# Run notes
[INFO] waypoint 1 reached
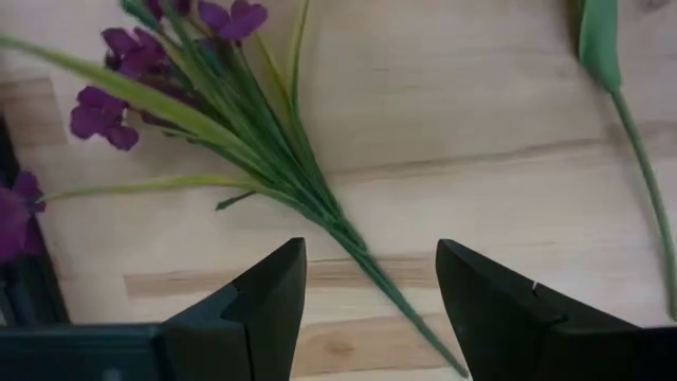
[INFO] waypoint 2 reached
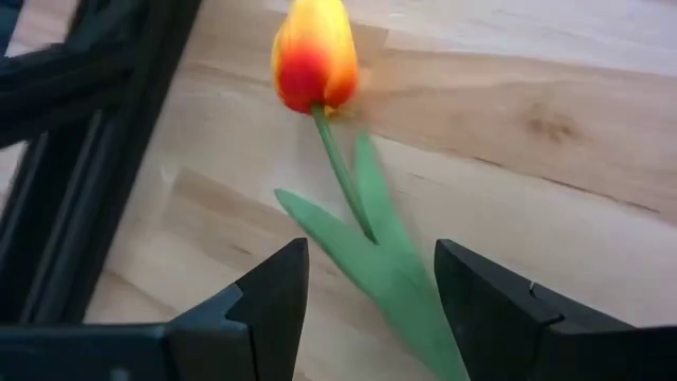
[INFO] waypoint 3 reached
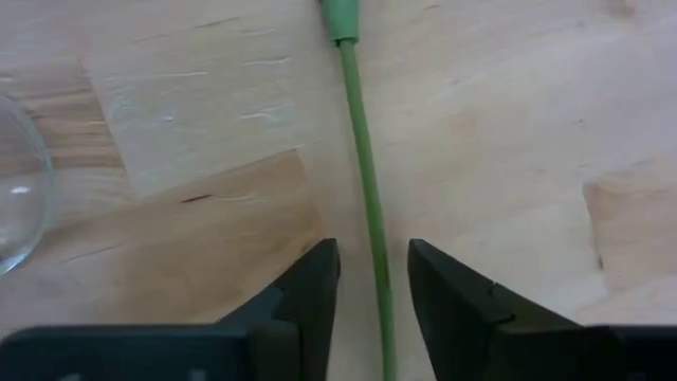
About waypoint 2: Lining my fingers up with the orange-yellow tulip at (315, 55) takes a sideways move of 0.8 inches left.
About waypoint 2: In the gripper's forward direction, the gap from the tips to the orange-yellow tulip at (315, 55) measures 1.6 inches.
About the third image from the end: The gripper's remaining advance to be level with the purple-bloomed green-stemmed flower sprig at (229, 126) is 4.0 inches.
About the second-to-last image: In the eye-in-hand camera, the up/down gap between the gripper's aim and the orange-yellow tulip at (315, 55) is 2.4 inches up.
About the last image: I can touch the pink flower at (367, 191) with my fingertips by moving 0.1 inches left, 0.8 inches up and 0.1 inches forward.
